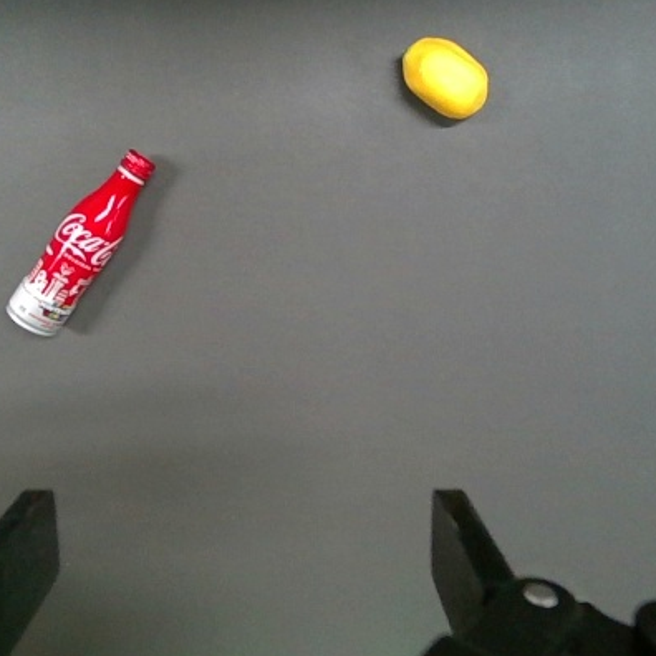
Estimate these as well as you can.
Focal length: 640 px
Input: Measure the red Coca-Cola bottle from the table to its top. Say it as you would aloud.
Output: thirty-four millimetres
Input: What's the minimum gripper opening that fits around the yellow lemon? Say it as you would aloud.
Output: fifty-five millimetres
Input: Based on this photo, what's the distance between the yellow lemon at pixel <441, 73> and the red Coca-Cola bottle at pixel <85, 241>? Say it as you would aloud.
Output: three hundred forty-four millimetres
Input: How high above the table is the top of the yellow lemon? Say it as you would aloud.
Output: thirty-eight millimetres
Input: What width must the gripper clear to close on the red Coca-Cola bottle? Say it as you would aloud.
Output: fifty-one millimetres
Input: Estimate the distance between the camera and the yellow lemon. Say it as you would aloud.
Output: five hundred forty-four millimetres
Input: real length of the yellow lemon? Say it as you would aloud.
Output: eighty-one millimetres
